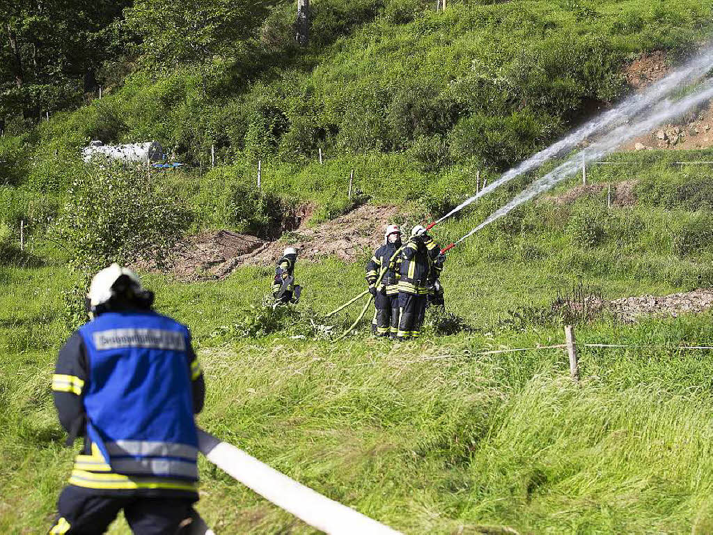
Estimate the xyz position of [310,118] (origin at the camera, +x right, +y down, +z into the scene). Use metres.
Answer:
(-1.69, -5.42, 28.44)

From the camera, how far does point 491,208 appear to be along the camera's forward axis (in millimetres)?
20188

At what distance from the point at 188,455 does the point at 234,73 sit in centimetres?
3282

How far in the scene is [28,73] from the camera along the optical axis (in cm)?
4016

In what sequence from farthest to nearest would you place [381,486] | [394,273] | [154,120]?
[154,120] > [394,273] > [381,486]

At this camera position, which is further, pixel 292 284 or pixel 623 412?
pixel 292 284

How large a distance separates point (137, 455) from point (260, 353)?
480 cm

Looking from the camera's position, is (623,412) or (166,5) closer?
(623,412)

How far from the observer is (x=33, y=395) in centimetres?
729

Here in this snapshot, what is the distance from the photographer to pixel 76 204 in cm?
1337

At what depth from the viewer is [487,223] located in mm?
19203

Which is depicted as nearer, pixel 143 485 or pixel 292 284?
pixel 143 485

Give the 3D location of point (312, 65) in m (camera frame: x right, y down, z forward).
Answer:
(-1.90, -8.80, 34.03)

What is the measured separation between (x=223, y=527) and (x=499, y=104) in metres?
22.0

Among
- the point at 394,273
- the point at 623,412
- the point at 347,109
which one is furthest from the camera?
the point at 347,109

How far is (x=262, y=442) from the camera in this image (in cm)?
567

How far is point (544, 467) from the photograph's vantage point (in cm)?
532

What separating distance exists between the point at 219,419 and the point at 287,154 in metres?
22.0

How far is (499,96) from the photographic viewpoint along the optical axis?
24922mm

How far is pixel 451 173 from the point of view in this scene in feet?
74.6

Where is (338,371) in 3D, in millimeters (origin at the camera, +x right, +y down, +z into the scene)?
(-164, 925, 6926)

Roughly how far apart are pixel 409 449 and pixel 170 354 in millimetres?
2548

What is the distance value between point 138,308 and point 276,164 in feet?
80.2
